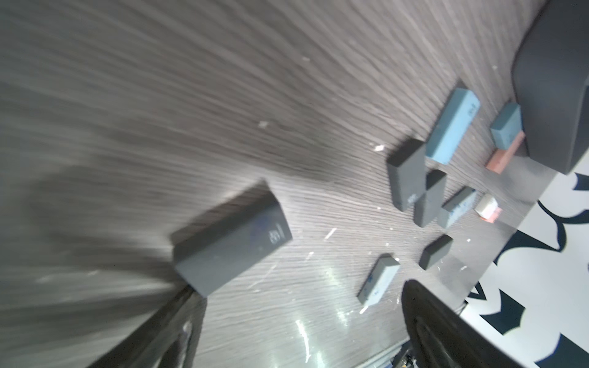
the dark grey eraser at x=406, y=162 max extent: 4.7 cm
